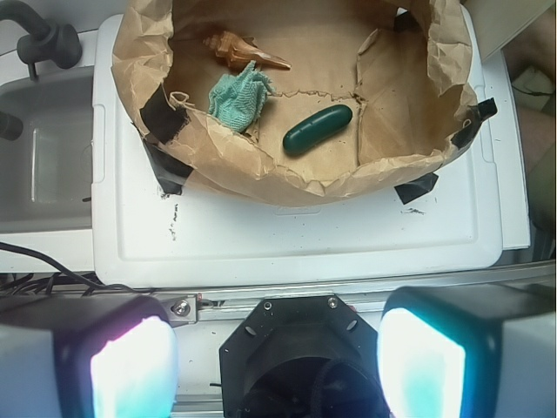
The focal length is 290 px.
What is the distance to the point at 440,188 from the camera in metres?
0.278

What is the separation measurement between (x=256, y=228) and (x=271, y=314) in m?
0.082

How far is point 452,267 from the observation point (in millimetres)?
273

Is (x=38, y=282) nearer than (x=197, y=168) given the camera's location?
No

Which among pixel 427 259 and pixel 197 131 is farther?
pixel 427 259

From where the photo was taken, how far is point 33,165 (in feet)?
1.038

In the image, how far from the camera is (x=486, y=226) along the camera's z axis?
0.274m

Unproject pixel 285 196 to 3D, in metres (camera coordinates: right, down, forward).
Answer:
(0.013, -0.011, 0.182)

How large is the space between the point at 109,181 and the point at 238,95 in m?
0.156

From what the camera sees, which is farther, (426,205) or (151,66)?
(426,205)

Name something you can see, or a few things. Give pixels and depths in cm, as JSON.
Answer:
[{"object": "cucumber toy", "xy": [318, 130], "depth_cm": 26.9}, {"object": "blue cloth", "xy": [239, 97], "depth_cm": 26.2}, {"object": "seashell", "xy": [239, 52], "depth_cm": 26.6}]

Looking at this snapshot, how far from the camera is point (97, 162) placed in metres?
0.289

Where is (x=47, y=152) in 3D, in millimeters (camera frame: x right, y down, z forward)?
(-254, -71, 319)

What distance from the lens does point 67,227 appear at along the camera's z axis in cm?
29.2

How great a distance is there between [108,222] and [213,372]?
0.182 meters

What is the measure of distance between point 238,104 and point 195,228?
12.5 centimetres

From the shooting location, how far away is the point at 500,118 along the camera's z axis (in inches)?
11.04

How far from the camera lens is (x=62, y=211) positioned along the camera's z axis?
303 millimetres
